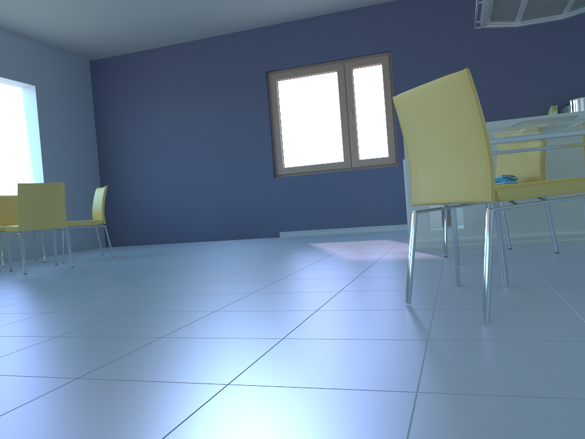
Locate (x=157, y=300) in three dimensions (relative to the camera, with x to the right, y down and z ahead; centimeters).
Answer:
(-59, 35, 220)

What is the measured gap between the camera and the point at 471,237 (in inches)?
130

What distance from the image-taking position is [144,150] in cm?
658

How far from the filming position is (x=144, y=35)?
19.6ft

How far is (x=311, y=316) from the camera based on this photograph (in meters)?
1.65

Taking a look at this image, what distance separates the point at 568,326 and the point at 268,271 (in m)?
1.79

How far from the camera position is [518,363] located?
1053 mm

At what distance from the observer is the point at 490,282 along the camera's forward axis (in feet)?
4.55

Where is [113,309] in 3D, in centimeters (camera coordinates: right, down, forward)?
(-73, 37, 206)

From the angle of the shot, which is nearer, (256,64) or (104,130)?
(256,64)

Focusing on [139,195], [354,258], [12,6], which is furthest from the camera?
[139,195]

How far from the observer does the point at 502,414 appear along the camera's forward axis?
82cm

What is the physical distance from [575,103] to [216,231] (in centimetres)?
423

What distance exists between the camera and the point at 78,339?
1.58 meters

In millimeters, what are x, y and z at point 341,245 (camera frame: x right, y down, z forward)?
(415, 218, 4255)

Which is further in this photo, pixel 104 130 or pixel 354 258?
pixel 104 130

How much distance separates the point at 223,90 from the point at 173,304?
15.0 feet

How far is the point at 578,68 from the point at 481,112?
14.5 ft

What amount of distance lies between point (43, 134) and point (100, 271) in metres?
3.09

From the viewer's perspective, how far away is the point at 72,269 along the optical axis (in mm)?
3977

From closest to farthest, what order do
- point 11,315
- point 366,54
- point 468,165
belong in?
1. point 468,165
2. point 11,315
3. point 366,54

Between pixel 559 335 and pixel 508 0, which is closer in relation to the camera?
pixel 559 335

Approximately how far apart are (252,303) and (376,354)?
33.2 inches
